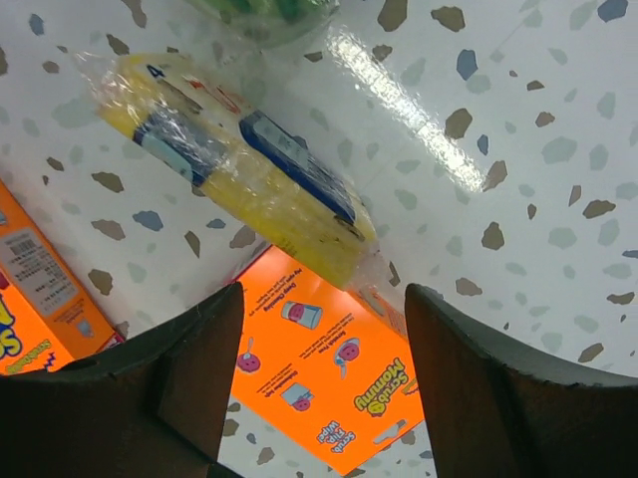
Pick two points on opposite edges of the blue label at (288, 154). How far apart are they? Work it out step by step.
True size ≈ 6.1 cm
Opposite edges: (244, 119), (353, 207)
Apparent size = √((353 - 244)² + (207 - 119)²) = 140 px
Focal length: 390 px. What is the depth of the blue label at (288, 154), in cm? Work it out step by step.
Depth = focal length × true size / apparent size = 390 × 6.1 / 140 = 17.0 cm
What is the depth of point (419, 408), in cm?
25.1
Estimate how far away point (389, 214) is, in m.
0.248
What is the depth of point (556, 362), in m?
0.076
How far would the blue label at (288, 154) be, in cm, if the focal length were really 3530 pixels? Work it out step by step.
Depth = focal length × true size / apparent size = 3530 × 6.1 / 140 = 153.8 cm
